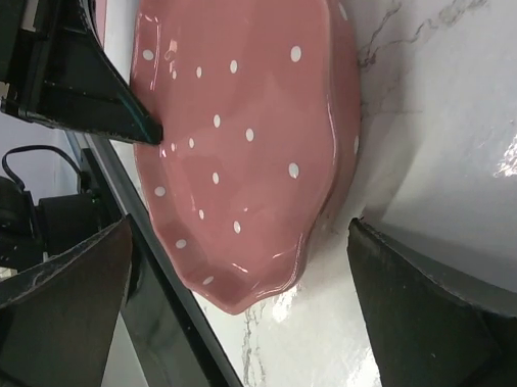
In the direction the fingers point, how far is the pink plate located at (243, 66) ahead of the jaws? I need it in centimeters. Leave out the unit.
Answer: 8.3
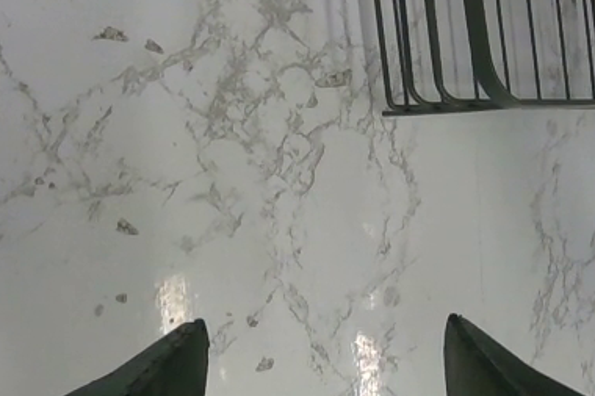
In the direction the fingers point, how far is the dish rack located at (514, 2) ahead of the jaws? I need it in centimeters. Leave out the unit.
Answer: 33.8
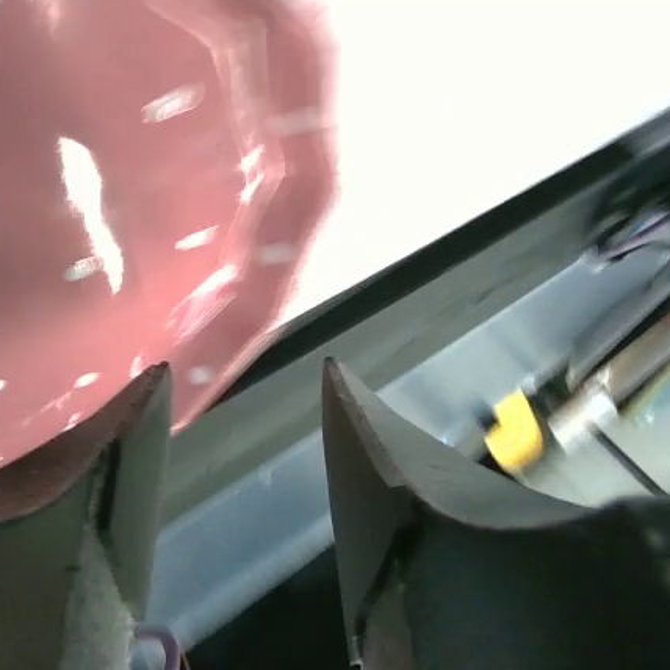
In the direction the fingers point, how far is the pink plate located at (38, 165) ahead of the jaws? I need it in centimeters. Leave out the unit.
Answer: 2.3
